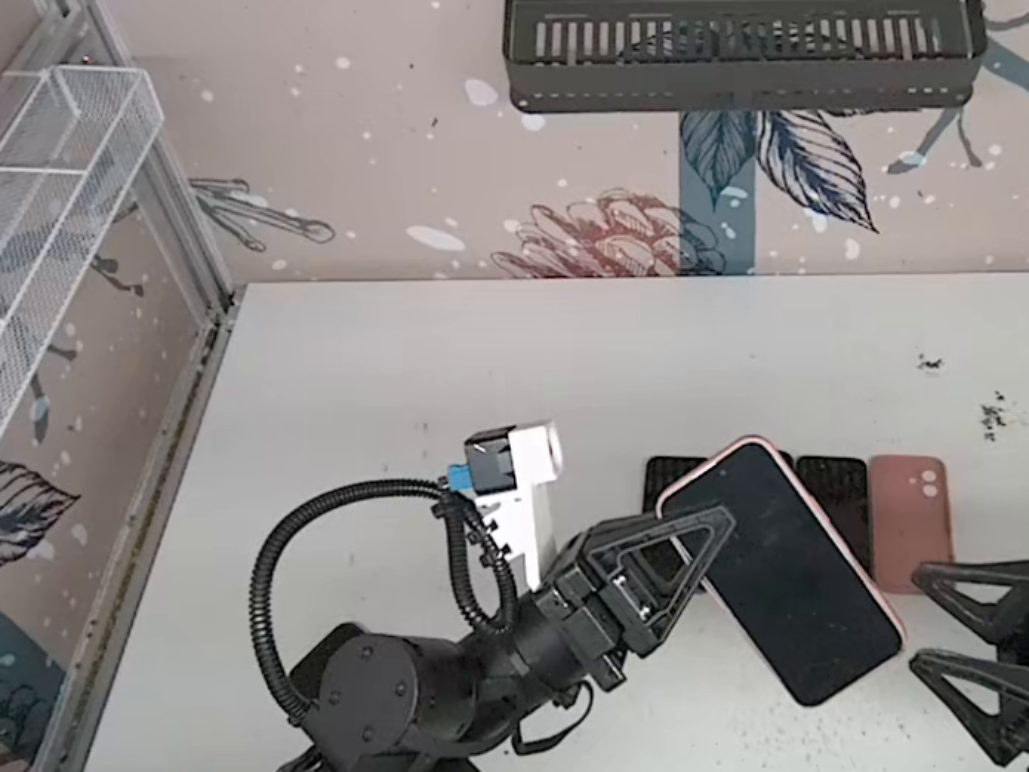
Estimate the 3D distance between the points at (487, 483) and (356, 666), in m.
0.113
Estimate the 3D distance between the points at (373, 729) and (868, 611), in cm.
26.4
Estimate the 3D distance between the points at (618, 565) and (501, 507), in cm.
7.5
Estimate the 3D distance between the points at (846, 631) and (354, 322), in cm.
82.4
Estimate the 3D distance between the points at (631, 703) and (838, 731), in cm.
17.7
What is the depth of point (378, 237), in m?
1.244
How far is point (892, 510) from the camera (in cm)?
104.0
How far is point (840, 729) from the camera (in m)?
0.907
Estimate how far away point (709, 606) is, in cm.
58.9
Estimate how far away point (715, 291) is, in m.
1.279
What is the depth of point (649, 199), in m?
1.224
